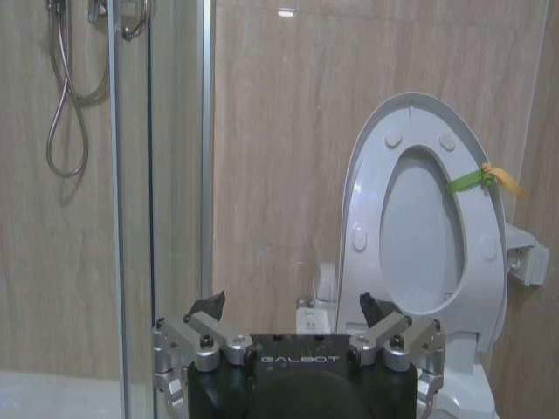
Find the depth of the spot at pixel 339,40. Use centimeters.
around 93.3 centimeters
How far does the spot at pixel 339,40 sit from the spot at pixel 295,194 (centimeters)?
around 41.0 centimeters
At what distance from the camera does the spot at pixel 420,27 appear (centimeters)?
around 91.8 centimeters
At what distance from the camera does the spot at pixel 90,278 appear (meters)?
around 1.033 meters
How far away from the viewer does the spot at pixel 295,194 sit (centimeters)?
around 100.1 centimeters
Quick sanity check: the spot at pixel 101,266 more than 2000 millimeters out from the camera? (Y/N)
N
